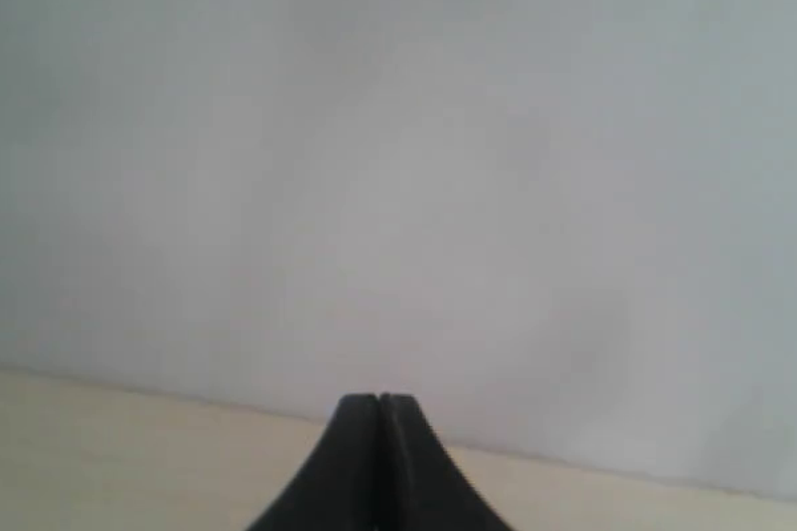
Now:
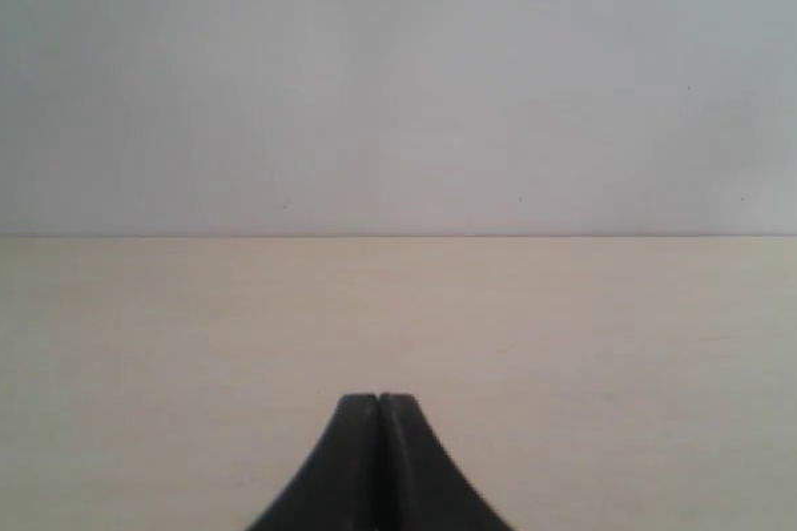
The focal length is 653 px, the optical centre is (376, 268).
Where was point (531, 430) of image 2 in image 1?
out of view
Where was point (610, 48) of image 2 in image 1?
[476, 288]
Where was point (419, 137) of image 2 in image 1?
[289, 328]
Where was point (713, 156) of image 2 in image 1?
[550, 394]
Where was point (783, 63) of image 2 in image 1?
[617, 330]
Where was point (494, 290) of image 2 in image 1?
hidden
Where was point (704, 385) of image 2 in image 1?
out of view
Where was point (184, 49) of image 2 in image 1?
[65, 204]
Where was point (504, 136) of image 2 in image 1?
[370, 342]
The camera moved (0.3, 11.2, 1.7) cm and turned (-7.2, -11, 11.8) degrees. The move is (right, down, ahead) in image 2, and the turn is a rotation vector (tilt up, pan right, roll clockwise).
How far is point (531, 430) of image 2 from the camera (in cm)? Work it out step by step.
Match in image 1: out of view, so can't triangulate
Depth by eye ≈ 44.2 cm
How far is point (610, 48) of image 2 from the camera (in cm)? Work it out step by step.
Match in image 1: (476, 288)
Lens distortion: small
With the camera's turn undone = (476, 288) rotated by (7.2, 11, -11.8) degrees = (604, 169)
Shift in y = 169 - 48 = 121 px
Pixels from centre = 169 - 268 = -99 px
Depth = (focal length · move down - pixels from centre · move ahead) / shift = (653 · 11.2 - (-99) · 1.7) / 121 = (7313.6 - (-168.3)) / 121 = 7481.9 / 121 = 61.8 cm
